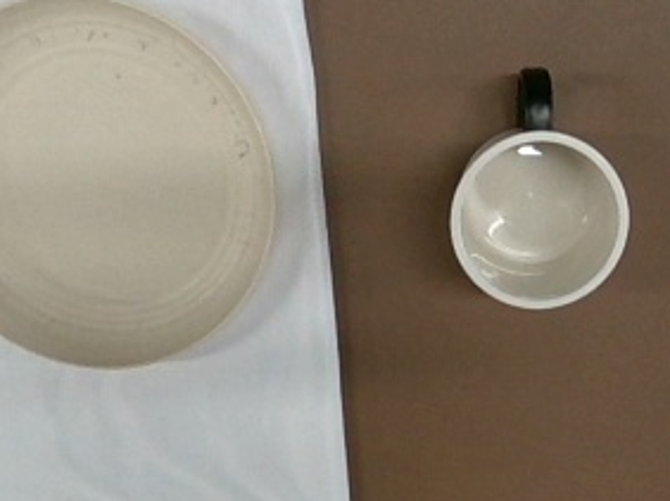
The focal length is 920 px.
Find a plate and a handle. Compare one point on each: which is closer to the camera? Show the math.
Plate: pixel (89, 181), depth ≈ 56.3 cm
Handle: pixel (533, 79), depth ≈ 50.6 cm
Depths: 50.6 < 56.3
Closer to the camera: handle
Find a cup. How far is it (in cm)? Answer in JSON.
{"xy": [538, 210], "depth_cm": 56.6}
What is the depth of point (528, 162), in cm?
55.5
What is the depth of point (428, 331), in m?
0.594
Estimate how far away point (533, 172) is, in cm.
55.7
